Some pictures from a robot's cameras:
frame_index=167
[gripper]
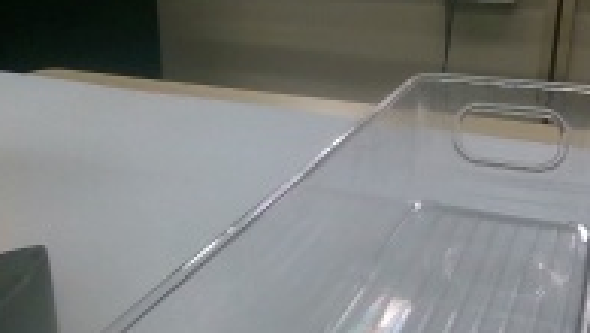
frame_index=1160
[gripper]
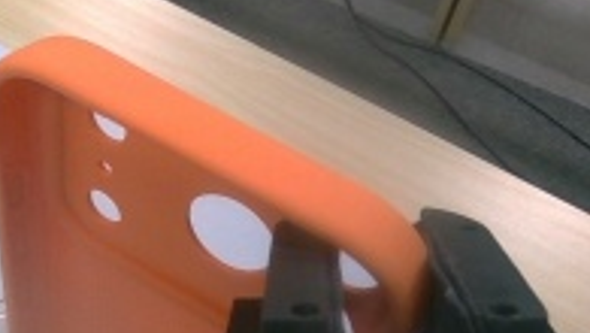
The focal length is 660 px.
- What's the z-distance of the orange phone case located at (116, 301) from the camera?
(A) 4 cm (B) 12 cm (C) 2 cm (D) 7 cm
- B
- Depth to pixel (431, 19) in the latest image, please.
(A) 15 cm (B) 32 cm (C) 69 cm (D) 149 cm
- D
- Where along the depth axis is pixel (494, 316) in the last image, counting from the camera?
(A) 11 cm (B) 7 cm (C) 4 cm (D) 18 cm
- B
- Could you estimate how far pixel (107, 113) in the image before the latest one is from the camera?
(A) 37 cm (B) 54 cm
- B
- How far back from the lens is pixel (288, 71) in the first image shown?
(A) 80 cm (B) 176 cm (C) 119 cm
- B
